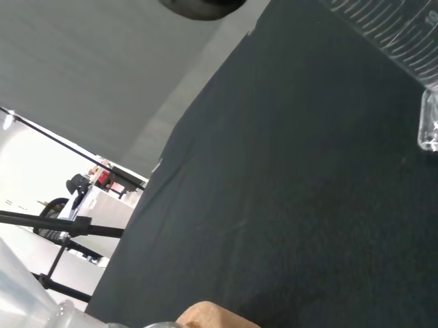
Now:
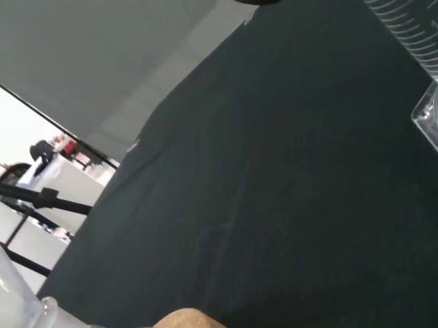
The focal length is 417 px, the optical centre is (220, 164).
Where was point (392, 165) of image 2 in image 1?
[381, 140]
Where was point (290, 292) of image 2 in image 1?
[297, 275]
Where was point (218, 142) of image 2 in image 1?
[230, 148]
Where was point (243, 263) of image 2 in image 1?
[255, 256]
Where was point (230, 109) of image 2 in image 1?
[239, 115]
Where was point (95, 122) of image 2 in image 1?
[122, 149]
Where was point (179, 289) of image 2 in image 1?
[202, 290]
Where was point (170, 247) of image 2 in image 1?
[192, 253]
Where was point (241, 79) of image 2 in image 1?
[247, 85]
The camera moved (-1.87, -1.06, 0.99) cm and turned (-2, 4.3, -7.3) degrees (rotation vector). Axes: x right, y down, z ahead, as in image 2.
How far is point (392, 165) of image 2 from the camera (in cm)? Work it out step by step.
Match in image 1: (381, 140)
Lens distortion: small
Without the rotation = (381, 140) rotated by (2, -4.3, 7.3) degrees = (349, 144)
Disparity in x = 349 - 392 = -43 px
Pixels from centre = 349 - 220 = 129 px
Depth = (focal length * move right - pixels from centre * move ahead) / disparity = (417 * (-1.87) - 129 * 0.99) / (-43) = (-779.79 - 127.71) / (-43) = -907.5 / (-43) = 21.1 cm
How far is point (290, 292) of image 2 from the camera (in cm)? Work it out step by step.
Match in image 1: (297, 275)
Lens distortion: small
Without the rotation = (297, 275) rotated by (2, -4.3, 7.3) degrees = (251, 265)
Disparity in x = 251 - 290 = -39 px
Pixels from centre = 251 - 220 = 31 px
Depth = (focal length * move right - pixels from centre * move ahead) / disparity = (417 * (-1.87) - 31 * 0.99) / (-39) = (-779.79 - 30.69) / (-39) = -810.48 / (-39) = 20.8 cm
